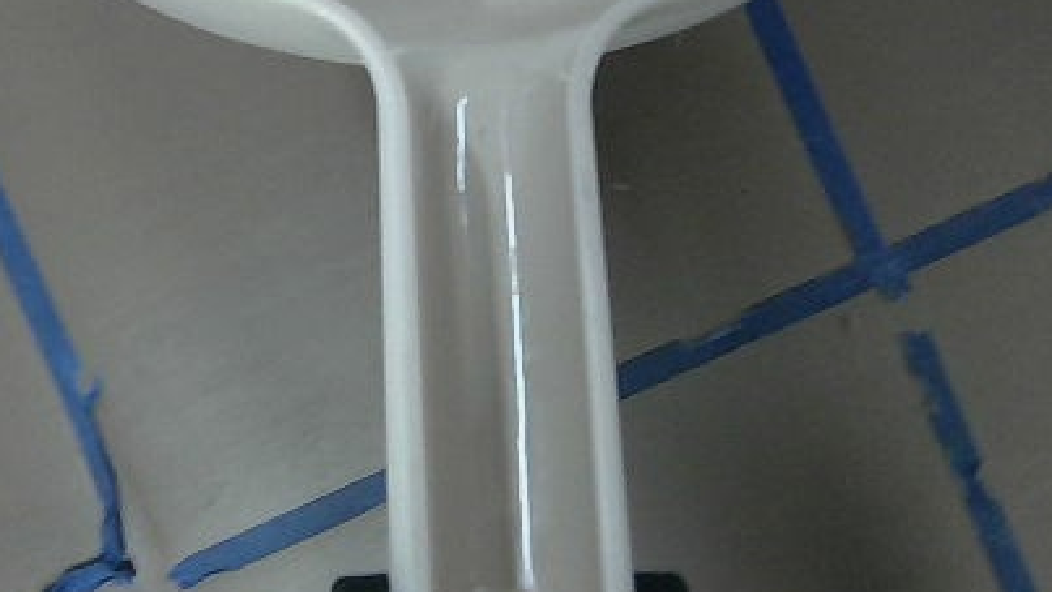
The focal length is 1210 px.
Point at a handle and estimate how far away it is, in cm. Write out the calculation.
Position in the image: (507, 507)
Endpoints: (390, 454), (616, 437)
Size in the image = sqrt((616 - 390)**2 + (454 - 437)**2) = 227 px
Physical size ~ 2.8 cm
Depth = focal length * physical size / size in the image = 1210 * 2.8 / 227 = 14.9 cm
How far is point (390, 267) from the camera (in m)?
0.16
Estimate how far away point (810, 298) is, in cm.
36.8
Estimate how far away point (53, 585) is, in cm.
38.1
